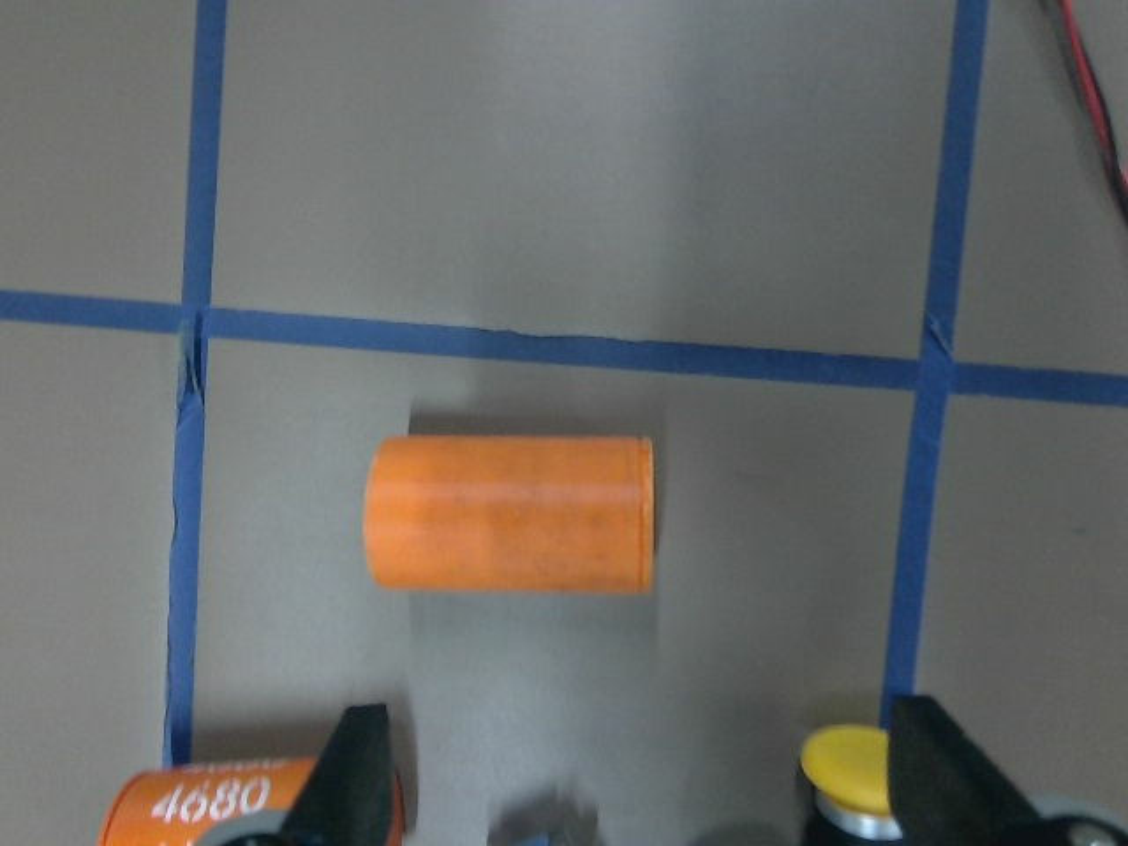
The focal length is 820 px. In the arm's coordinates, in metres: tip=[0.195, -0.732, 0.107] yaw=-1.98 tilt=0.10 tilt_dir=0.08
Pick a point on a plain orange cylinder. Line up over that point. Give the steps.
Plain orange cylinder: at (464, 512)
Where the gripper would land: (624, 589)
Error right in the picture ~ -0.044 m
Error up in the picture ~ 0.032 m
Picture right, in the arm's axes = (cos(yaw), sin(yaw)) = (cos(-1.98), sin(-1.98)) = (-0.398, -0.917)
Picture up, in the arm's axes = (-sin(yaw), cos(yaw)) = (0.917, -0.398)
Move = error right * picture right + error up * picture up = -0.044 * (-0.398, -0.917) + 0.032 * (0.917, -0.398) = (0.047, 0.028) m
Target = tip + move = (0.195, -0.732) + (0.047, 0.028) = (0.242, -0.704) m
Length of the move = sqrt(0.047**2 + 0.028**2) = 0.055 m
Lined up to begin with (within 0.02 m)? 0.055 >= 0.02, so no
